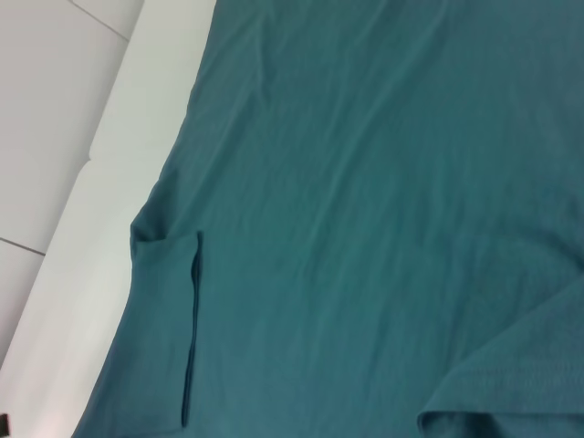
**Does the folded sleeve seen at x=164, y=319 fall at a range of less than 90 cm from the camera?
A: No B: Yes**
B

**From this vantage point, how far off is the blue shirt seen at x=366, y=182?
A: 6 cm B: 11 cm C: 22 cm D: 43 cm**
D

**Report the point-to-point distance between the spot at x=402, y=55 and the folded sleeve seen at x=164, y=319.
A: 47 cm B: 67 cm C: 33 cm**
C

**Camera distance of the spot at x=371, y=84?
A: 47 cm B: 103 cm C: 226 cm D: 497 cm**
A

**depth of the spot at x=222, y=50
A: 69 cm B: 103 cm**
A

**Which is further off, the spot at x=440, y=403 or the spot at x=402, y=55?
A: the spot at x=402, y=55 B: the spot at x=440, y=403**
A

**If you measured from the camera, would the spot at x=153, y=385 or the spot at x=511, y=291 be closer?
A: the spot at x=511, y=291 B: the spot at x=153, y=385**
A

